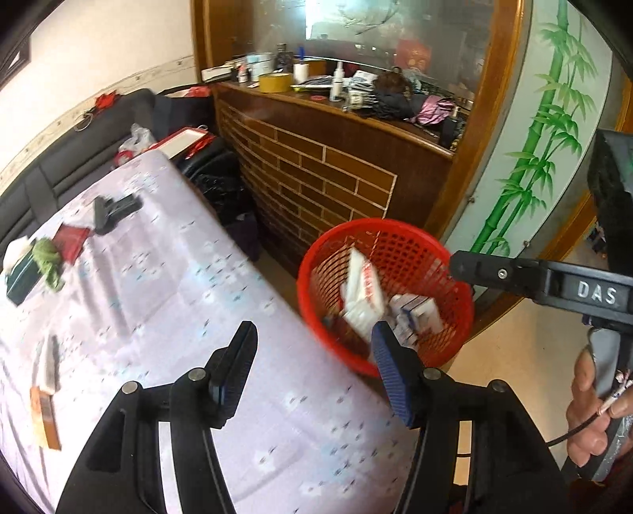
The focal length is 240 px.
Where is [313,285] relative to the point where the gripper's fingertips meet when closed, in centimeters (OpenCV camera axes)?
(-0.2, -1.0, 14.0)

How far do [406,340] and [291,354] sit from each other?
0.554 ft

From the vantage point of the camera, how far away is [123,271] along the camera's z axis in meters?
0.291

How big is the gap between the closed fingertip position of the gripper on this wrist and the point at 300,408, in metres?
0.130

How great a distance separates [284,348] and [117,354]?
0.727 ft

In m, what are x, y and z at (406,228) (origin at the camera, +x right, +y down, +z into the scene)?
(0.122, -0.046, 0.309)

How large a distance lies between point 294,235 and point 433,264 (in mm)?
713

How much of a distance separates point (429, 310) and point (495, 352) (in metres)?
1.105

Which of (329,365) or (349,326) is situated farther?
(349,326)

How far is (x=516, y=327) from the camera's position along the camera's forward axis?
102.2cm

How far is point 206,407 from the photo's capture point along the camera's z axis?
2.37 inches

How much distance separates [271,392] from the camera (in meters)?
0.214

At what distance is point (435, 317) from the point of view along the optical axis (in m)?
0.264

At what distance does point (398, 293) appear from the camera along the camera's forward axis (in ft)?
1.238

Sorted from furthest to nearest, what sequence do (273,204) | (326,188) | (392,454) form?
(273,204) → (326,188) → (392,454)

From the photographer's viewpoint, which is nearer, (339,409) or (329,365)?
(339,409)

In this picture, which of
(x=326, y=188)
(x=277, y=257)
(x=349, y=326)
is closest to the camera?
(x=349, y=326)

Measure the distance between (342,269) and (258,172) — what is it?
702 millimetres

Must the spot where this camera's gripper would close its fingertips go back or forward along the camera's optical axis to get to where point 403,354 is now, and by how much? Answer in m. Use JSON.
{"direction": "back", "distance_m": 0.046}

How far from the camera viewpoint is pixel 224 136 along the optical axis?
1.051 metres

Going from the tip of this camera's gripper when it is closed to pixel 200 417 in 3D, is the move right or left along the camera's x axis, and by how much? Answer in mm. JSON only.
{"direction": "left", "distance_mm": 32}

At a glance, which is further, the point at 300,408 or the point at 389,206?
the point at 389,206

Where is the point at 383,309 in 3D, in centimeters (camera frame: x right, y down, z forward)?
(8.1, 5.5, 27.7)

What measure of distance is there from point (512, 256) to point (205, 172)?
1138mm

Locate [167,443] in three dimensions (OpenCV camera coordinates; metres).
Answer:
(-0.155, 0.190, 0.166)

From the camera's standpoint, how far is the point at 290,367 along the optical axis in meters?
0.231

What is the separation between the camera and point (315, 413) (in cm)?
20.2
